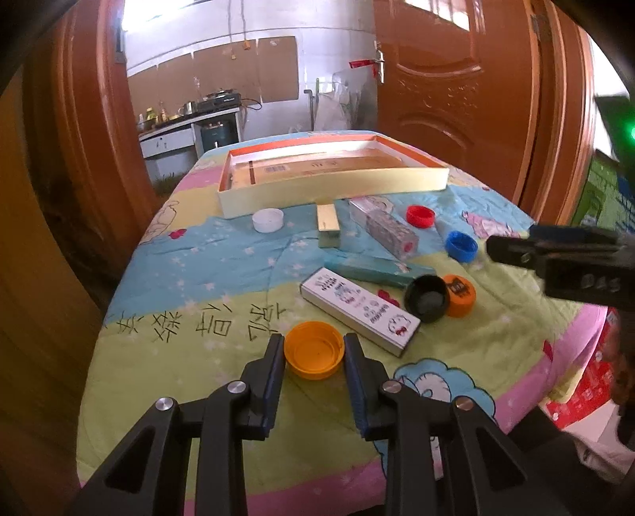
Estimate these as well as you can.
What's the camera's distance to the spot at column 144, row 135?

The spot at column 144, row 135 sits about 46.1 in away.

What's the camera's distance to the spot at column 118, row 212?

The spot at column 118, row 212 sits about 8.1 in away.

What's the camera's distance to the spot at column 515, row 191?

The spot at column 515, row 191 sits about 18.3 in away.

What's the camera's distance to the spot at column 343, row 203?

The spot at column 343, row 203 sits about 10.3 in away.

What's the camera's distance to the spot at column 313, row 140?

The spot at column 313, row 140 sits about 16.4 in away.

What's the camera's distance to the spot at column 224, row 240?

The spot at column 224, row 240 sits about 8.5 in away.

